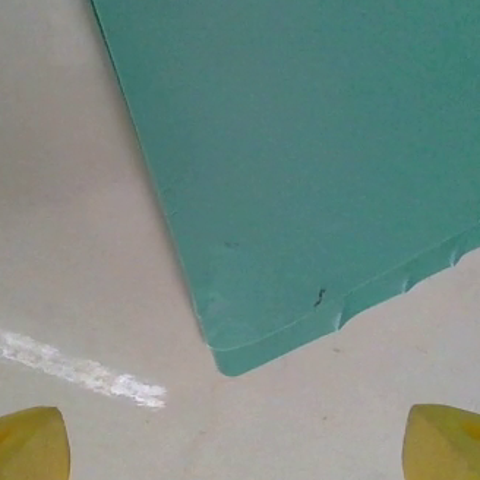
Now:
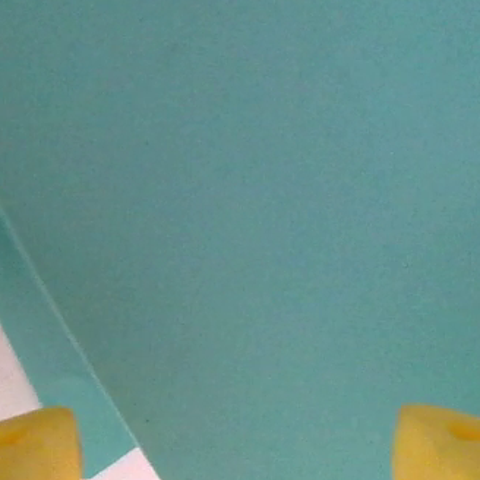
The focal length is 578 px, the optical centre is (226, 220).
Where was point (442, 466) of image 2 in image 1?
on the gripper
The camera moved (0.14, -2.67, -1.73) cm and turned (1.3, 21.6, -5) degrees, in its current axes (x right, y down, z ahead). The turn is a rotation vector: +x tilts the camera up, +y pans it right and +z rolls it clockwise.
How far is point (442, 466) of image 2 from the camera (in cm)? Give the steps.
In image 1: it moves with the camera, so can't triangulate
Depth by eye ≈ 7.4 cm
